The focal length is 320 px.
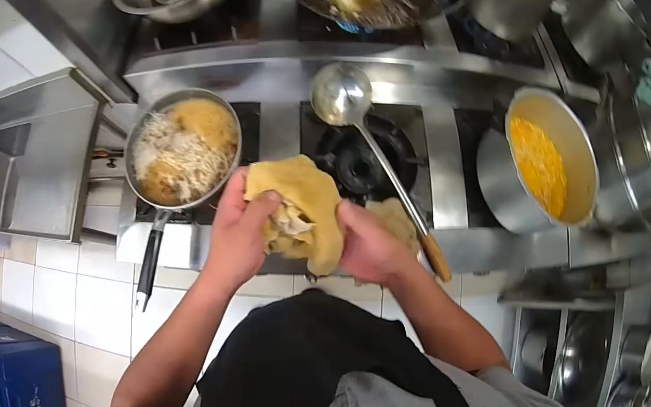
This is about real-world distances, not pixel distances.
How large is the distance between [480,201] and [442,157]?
13.9cm

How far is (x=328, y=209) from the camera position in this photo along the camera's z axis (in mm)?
357

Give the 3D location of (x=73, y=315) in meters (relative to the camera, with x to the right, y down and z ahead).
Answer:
(-1.395, 0.665, 1.315)

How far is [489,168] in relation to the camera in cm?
66.2

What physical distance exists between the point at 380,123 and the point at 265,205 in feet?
1.868

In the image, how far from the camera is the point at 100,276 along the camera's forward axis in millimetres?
1351

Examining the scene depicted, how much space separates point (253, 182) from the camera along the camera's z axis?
0.333 meters

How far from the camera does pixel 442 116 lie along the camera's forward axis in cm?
75.0

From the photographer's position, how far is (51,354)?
1.119m

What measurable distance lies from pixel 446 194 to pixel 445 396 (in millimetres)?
564

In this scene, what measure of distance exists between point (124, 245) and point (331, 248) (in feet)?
1.893

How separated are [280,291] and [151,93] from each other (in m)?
0.991

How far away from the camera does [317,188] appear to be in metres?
0.348

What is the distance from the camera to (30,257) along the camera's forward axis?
4.454ft

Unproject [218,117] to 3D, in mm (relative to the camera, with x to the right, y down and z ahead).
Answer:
(-231, -192, 659)

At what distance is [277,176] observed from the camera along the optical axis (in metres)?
0.330

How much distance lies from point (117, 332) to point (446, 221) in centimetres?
159.8

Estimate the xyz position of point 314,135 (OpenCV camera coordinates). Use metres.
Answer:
(-0.024, -0.157, 0.735)
